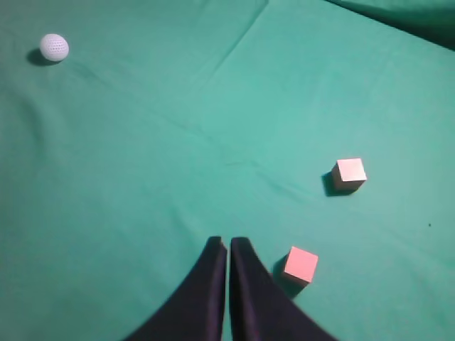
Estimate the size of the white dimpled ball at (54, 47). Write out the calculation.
Physical size: about 4.0 cm
Edge pixels: (54, 34), (54, 61)
Size in the image = 61 - 34 = 27 px
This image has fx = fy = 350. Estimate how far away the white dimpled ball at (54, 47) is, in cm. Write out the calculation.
Depth = focal length * physical size / size in the image = 350 * 4.0 / 27 = 51.9 cm
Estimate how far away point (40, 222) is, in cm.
42.9
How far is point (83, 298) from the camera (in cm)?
38.7
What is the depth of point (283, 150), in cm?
49.2
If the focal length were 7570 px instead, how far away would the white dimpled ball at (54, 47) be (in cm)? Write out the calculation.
Depth = focal length * physical size / size in the image = 7570 * 4.0 / 27 = 1121.5 cm
